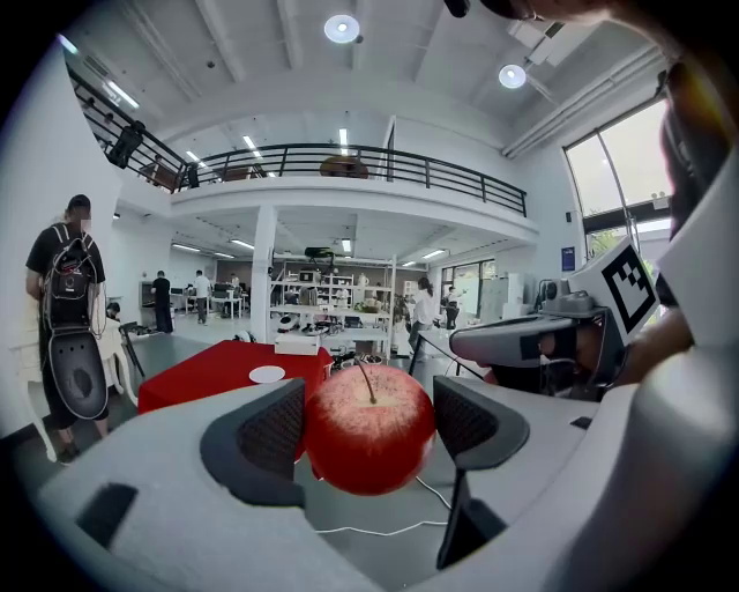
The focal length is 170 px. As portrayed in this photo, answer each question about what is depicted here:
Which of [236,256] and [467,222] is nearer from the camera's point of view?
[467,222]

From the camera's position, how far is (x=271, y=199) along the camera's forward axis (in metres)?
2.396

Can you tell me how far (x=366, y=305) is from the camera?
9.052 ft

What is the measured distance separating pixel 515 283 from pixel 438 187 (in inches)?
106.29

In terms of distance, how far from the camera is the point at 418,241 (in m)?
4.889

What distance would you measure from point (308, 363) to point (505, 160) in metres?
5.916

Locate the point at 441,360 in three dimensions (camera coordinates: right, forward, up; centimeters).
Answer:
(130.3, 291.9, -121.8)

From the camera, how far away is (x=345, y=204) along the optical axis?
8.244 feet

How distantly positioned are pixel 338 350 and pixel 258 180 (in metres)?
3.088

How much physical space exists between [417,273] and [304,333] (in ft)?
17.592

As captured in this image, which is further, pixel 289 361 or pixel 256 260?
pixel 256 260

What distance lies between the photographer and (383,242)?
521.9 cm

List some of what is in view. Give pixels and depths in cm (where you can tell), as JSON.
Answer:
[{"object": "apple", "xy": [366, 427]}, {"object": "plate", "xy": [267, 375], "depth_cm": 66.7}]

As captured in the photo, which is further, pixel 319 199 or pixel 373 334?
pixel 373 334

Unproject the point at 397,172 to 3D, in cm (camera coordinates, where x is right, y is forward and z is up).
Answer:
(52.2, 286.8, 226.2)

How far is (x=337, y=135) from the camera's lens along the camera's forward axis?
12.380ft

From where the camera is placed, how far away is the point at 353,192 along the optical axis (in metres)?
2.511

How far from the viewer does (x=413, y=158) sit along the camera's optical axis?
112.32 inches
